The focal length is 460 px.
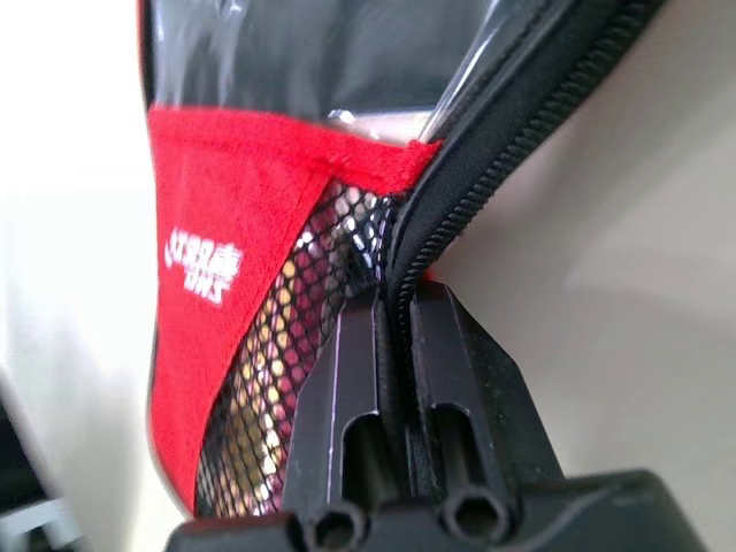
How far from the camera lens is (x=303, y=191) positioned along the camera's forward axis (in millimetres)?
103

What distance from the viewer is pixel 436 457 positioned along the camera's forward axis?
0.061m

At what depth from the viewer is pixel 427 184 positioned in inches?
3.13

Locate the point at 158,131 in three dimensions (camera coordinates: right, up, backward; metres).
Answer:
(-0.067, 0.047, -0.148)

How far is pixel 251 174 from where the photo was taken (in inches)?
4.51

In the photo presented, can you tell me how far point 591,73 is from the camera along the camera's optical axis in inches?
2.93

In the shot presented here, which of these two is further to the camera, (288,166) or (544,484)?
(288,166)

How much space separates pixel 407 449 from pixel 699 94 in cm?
8.3

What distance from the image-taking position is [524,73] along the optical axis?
73 millimetres

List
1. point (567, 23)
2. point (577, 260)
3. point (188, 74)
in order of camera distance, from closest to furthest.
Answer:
point (567, 23), point (577, 260), point (188, 74)

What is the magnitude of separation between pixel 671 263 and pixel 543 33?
49 mm

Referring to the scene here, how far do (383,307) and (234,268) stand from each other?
51mm

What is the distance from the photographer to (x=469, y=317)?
0.075 meters

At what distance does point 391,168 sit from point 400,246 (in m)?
0.015

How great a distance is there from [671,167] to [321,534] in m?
0.087

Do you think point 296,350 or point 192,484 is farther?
point 192,484

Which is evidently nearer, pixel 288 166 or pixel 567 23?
pixel 567 23

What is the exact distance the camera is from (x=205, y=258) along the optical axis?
129mm

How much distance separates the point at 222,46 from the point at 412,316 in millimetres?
98

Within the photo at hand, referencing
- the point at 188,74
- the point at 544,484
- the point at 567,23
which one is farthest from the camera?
the point at 188,74

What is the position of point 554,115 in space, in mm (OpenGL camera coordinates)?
(32, 26, -74)

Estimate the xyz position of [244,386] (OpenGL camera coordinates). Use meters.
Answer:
(-0.031, -0.029, -0.118)

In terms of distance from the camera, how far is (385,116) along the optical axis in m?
0.099
